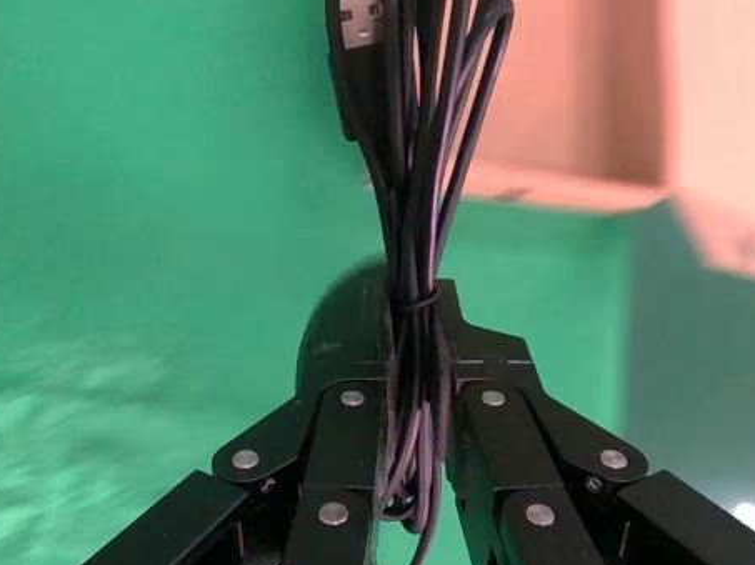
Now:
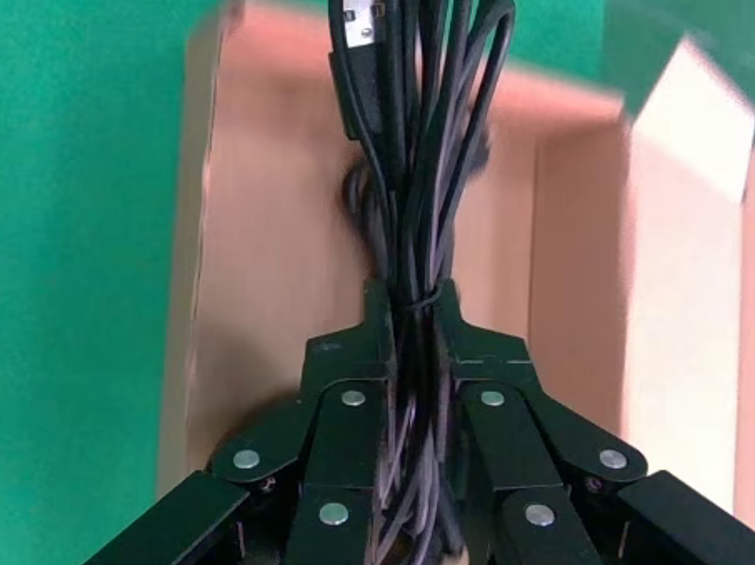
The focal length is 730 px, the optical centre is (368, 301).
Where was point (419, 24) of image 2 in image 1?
moved
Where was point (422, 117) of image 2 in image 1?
moved
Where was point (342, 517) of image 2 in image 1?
on the gripper
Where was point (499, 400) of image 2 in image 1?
on the gripper
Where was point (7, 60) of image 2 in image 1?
out of view
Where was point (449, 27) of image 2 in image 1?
moved
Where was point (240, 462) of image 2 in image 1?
on the gripper
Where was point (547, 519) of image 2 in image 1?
on the gripper
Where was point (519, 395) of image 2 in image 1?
on the gripper
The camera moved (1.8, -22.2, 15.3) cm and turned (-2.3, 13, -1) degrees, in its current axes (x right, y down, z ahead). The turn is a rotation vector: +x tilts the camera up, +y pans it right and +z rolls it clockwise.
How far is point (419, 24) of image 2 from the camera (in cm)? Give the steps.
Match in image 1: it moved, so can't triangulate
Depth ≈ 13.4 cm
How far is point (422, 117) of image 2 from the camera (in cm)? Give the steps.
Match in image 1: it moved, so can't triangulate
Depth ≈ 13.5 cm
